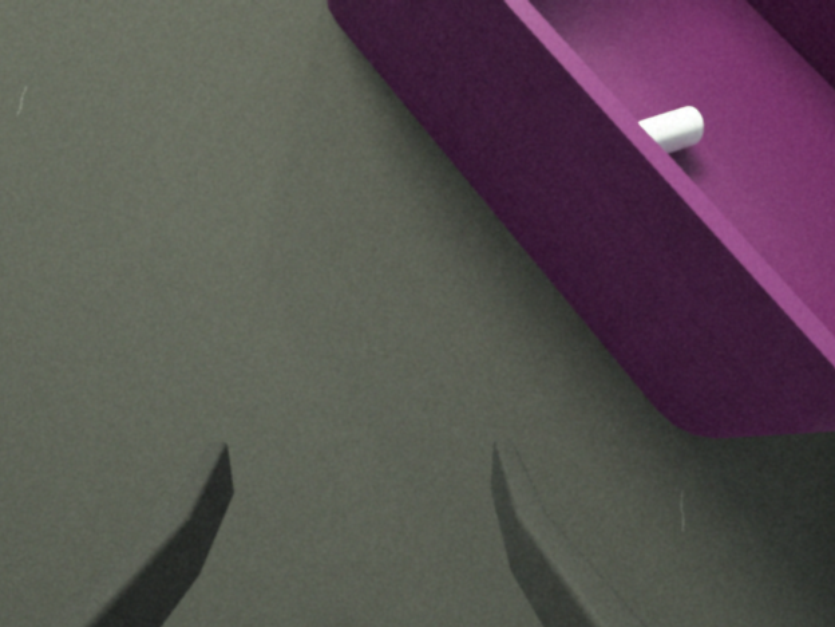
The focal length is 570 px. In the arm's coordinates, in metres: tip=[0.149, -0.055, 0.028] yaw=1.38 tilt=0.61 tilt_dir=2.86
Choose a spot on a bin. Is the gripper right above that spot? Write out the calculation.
Bin: pixel (775, 154)
Where the gripper would land if lowered straight down: (361, 465)
Offset right in the image ≈ 0.163 m
Offset up in the image ≈ 0.117 m
Image right, in the arm's axes = (cos(yaw), sin(yaw)) = (cos(1.38), sin(1.38)) = (0.190, 0.982)
Image up, in the arm's axes = (-sin(yaw), cos(yaw)) = (-0.982, 0.190)
Move = offset right × image right + offset up × image up = 0.163 × (0.190, 0.982) + 0.117 × (-0.982, 0.190) = (-0.084, 0.182) m
New position = tip + move = (0.149, -0.055) + (-0.084, 0.182) = (0.065, 0.127) m
Length of the move = √((-0.084)² + 0.182²) = 0.200 m
Lined up (within 0.02 m)? 0.200 ≥ 0.02, so no
